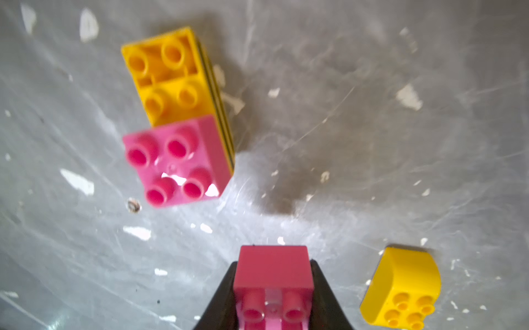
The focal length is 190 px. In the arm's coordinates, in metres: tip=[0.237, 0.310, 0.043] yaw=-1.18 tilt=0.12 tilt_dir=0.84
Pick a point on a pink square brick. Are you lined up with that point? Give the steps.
Pink square brick: pixel (272, 283)
Where the gripper would land: (271, 271)
Gap right in the picture ≈ 0.001 m
Gap up in the picture ≈ 0.014 m, after correcting for the viewing angle (in raw pixels, the point is below the landing spot)
Picture right, in the arm's axes = (cos(yaw), sin(yaw)) = (cos(-1.18), sin(-1.18)) = (0.381, -0.925)
Picture up, in the arm's axes = (-sin(yaw), cos(yaw)) = (0.925, 0.381)
Move = gap right · picture right + gap up · picture up = 0.001 · (0.381, -0.925) + 0.014 · (0.925, 0.381) = (0.013, 0.004) m
Goal = tip + move = (0.237, 0.310) + (0.013, 0.004) = (0.250, 0.314) m
Distance to move = √(0.013² + 0.004²) = 0.014 m
Lined up (within 0.02 m)? 0.014 < 0.02, so yes
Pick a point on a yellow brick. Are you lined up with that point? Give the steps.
Yellow brick: pixel (401, 297)
Where the gripper would land: (271, 271)
Gap right in the picture ≈ 0.084 m
Gap up in the picture ≈ -0.037 m
Picture right, in the arm's axes = (cos(yaw), sin(yaw)) = (cos(-1.18), sin(-1.18)) = (0.381, -0.925)
Picture up, in the arm's axes = (-sin(yaw), cos(yaw)) = (0.925, 0.381)
Move = gap right · picture right + gap up · picture up = 0.084 · (0.381, -0.925) + (-0.037) · (0.925, 0.381) = (-0.002, -0.092) m
Goal = tip + move = (0.237, 0.310) + (-0.002, -0.092) = (0.235, 0.218) m
Distance to move = √((-0.002)² + (-0.092)²) = 0.092 m
Lined up (within 0.02 m)? 0.092 ≥ 0.02, so no
